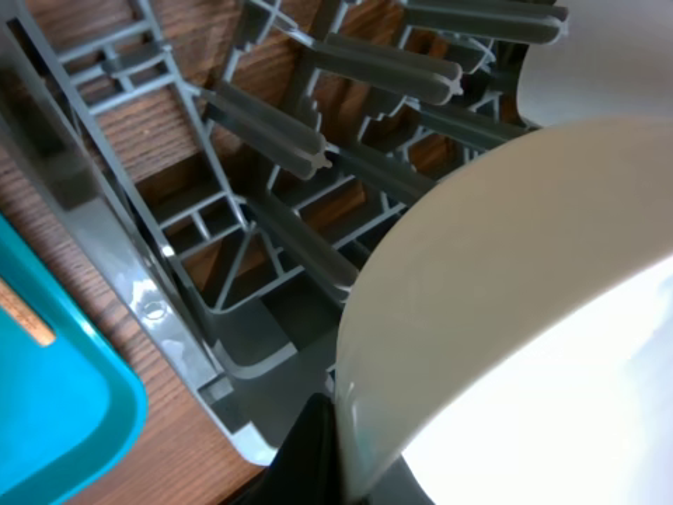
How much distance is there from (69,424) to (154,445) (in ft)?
0.198

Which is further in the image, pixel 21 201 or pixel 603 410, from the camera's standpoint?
pixel 21 201

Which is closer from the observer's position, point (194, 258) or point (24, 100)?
point (24, 100)

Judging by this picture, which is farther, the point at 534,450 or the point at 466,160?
the point at 466,160

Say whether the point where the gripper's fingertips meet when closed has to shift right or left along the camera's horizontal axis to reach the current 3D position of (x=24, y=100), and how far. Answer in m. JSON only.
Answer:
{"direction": "left", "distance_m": 0.063}

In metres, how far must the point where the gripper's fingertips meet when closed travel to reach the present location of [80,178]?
0.073

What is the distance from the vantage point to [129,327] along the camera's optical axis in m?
0.228

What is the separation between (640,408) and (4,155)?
221mm

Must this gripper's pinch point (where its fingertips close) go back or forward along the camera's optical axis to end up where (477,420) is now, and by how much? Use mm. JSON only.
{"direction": "forward", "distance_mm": 27}

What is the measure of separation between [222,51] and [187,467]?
0.847 feet

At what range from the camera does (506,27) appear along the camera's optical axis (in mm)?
170

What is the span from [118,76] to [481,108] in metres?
0.198

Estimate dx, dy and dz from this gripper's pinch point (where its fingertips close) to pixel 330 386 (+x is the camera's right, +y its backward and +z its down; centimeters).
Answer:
(-0.2, -10.3, 2.4)

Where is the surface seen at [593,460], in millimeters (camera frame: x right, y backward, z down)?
(71, -123, 57)

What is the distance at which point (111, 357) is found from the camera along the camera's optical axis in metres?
0.209

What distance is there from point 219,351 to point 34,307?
8.1cm

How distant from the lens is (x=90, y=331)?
198 mm

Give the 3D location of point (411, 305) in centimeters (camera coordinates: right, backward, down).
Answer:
(1.2, -7.2, 0.8)

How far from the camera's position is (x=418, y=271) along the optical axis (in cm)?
7.5

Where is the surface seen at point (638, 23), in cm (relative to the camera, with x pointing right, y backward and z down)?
(13.2, -19.6, -10.0)

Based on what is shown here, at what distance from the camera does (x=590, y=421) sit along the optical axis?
0.407ft

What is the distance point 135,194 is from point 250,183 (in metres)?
0.055

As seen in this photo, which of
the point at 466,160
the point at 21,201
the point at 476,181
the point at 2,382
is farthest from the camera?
the point at 466,160

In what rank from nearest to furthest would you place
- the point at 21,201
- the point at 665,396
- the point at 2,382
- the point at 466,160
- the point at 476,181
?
the point at 476,181 → the point at 665,396 → the point at 21,201 → the point at 2,382 → the point at 466,160

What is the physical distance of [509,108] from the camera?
0.267m

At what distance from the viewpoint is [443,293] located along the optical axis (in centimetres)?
6.8

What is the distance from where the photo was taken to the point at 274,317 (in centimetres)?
22.7
